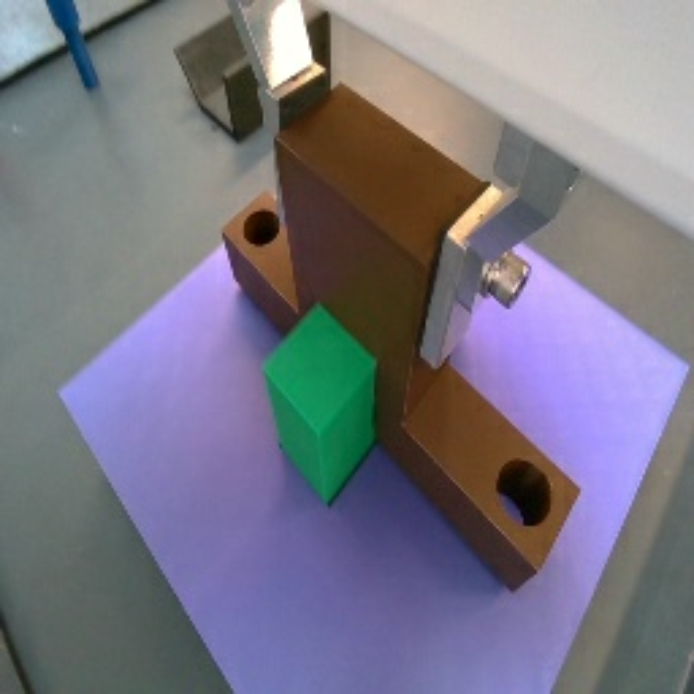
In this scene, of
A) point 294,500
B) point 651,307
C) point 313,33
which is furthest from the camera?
point 313,33

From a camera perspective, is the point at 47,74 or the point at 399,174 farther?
the point at 47,74

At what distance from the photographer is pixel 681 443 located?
10.01 inches

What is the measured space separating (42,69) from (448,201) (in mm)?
502

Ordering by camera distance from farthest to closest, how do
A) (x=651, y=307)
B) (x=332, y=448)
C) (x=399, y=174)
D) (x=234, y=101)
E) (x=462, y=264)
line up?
(x=234, y=101), (x=651, y=307), (x=332, y=448), (x=399, y=174), (x=462, y=264)

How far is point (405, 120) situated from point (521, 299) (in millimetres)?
215

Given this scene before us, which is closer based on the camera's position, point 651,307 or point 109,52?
point 651,307

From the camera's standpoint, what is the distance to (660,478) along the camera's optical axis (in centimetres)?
24.5

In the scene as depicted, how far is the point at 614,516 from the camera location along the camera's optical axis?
0.606ft

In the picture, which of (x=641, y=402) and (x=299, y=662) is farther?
(x=641, y=402)

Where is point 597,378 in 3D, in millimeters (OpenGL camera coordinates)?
(132, -11, -214)

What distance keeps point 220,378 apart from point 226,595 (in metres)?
0.079

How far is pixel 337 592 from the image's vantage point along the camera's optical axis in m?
0.173

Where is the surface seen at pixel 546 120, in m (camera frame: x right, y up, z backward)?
(0.032, 0.026, -0.064)

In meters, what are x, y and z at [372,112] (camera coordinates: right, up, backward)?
(0.012, 0.062, -0.146)

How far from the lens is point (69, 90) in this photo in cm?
42.4

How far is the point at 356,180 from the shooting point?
0.131 metres

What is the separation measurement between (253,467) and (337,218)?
10.2 centimetres

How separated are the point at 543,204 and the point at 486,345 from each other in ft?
0.446

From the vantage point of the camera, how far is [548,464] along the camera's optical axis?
167 millimetres

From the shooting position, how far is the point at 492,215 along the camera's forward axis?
0.336 ft

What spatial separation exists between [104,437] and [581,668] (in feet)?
0.811

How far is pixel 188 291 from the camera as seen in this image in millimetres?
240
